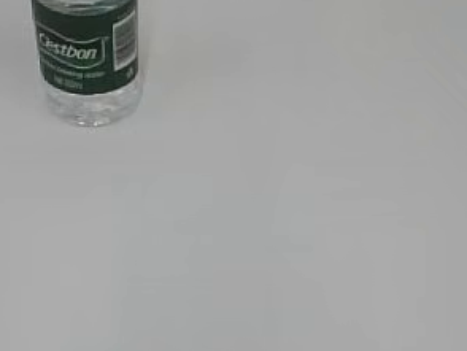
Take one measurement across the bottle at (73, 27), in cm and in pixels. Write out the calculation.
Real size: about 5.3 cm
Opposite edges: (35, 29), (137, 25)
Size in the image = sqrt((137 - 35)^2 + (29 - 25)^2) = 102 px
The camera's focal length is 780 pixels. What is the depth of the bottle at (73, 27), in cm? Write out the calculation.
Distance = focal length * real size / size in the image = 780 * 5.3 / 102 = 40.5 cm
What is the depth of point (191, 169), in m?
0.45
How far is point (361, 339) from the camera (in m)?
0.38
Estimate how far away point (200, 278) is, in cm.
39.9
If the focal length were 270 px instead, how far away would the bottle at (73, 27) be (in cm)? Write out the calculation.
Distance = focal length * real size / size in the image = 270 * 5.3 / 102 = 14.0 cm
